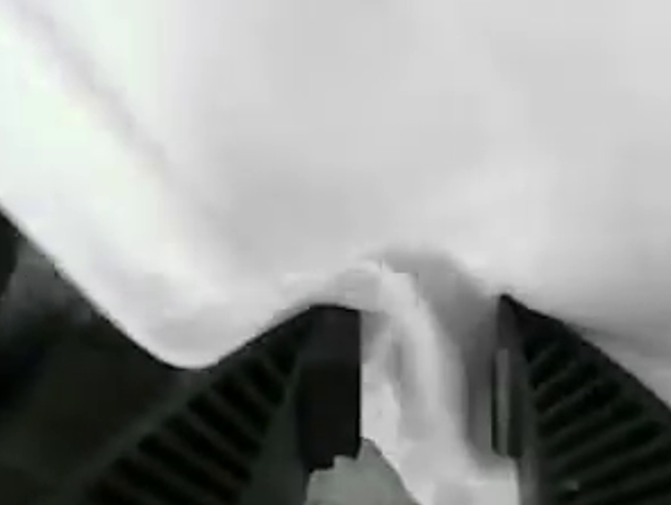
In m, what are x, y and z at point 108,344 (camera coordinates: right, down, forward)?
(-0.026, 0.011, 0.124)

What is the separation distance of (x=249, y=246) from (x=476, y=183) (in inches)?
1.07

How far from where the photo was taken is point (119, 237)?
0.117 meters

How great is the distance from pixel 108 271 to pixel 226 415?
0.024 metres

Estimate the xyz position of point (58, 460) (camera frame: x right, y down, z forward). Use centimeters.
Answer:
(-3.0, 2.2, 11.8)

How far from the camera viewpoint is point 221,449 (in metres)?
0.102

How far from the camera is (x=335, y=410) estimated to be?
0.119 m

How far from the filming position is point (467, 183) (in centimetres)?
11.5

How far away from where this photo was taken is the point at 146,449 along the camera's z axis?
0.102m

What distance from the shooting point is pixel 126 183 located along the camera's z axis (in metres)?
0.114

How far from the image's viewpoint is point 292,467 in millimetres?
116

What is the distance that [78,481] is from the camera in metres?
0.098

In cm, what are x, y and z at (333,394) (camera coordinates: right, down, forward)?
(0.0, 1.6, 11.8)

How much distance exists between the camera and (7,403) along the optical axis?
0.121m

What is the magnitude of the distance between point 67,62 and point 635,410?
0.224 ft
